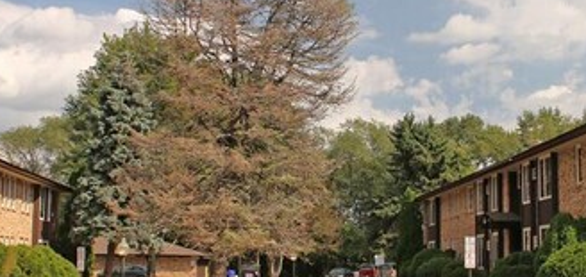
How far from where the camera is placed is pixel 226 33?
105 ft

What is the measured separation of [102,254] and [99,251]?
3.39ft

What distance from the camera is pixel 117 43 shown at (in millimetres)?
64395

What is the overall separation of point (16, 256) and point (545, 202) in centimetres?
2135

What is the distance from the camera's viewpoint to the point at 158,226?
32801 mm

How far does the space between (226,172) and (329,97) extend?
174 inches

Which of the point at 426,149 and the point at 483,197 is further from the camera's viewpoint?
the point at 426,149

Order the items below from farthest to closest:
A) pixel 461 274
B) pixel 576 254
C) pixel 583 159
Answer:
pixel 461 274 → pixel 583 159 → pixel 576 254

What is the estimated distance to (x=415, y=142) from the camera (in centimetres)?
7399

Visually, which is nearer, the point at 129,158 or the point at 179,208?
the point at 179,208

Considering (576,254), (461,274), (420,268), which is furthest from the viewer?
(420,268)

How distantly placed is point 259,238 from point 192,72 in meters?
5.86

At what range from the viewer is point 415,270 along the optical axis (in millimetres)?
54013

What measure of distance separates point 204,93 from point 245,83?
5.19ft

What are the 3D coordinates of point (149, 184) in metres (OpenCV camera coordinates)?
(-4.80, 1.55, 32.39)

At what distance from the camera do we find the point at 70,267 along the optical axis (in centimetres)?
4294

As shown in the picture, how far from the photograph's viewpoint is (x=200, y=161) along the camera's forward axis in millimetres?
31705

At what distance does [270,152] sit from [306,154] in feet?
3.97

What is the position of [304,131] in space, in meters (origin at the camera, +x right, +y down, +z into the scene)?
(0.40, -0.25, 32.82)

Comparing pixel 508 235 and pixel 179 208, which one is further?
pixel 508 235

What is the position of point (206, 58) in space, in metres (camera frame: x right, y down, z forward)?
(-2.93, -2.73, 32.63)

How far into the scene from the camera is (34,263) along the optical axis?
39.2 m

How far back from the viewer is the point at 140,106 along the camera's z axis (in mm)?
51162
